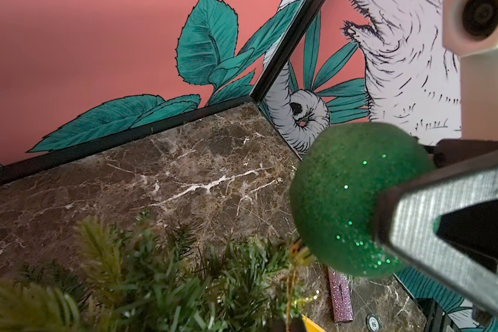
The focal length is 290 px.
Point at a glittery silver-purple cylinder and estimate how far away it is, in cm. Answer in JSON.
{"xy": [338, 287], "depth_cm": 58.5}
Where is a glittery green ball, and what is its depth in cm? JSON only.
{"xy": [361, 159], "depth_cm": 9.0}
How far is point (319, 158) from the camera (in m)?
0.097
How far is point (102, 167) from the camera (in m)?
0.487
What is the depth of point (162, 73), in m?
0.529
